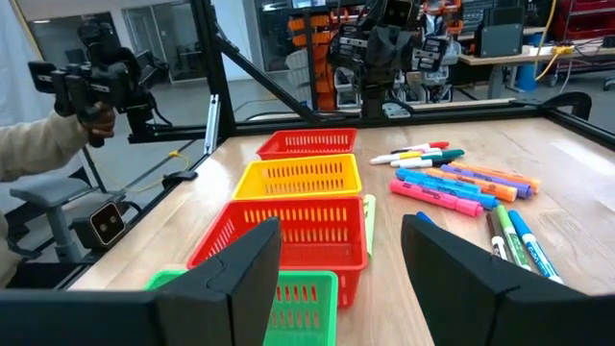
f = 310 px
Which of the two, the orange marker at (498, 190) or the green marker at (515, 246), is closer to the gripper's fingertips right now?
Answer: green marker
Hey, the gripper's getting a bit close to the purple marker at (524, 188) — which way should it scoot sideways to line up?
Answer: right
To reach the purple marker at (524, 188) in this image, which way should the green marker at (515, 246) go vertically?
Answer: up
